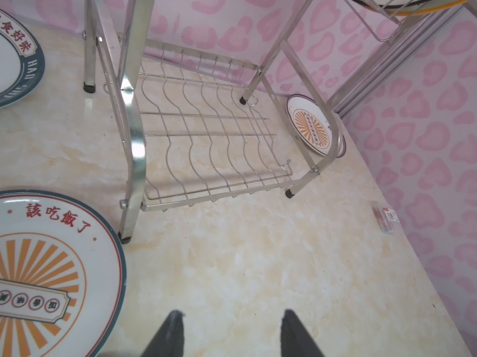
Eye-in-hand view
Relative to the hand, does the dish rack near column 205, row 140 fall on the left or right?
Left
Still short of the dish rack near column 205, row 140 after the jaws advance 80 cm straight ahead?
No
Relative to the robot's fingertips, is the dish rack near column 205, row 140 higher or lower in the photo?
Higher
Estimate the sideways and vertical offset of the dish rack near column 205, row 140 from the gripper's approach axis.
Left 4.1 cm, down 3.7 cm
